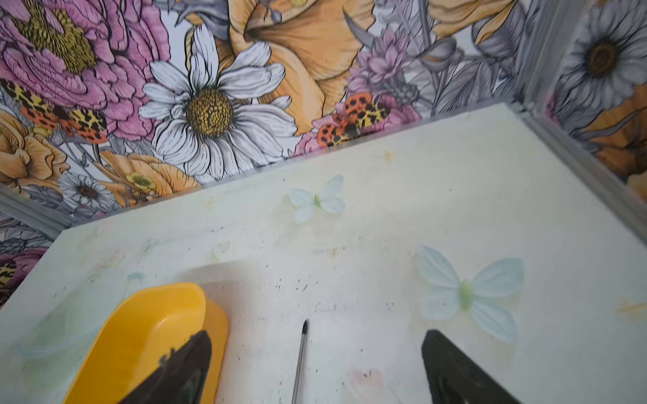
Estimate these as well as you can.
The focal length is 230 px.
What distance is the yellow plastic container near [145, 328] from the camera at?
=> 33.0 cm
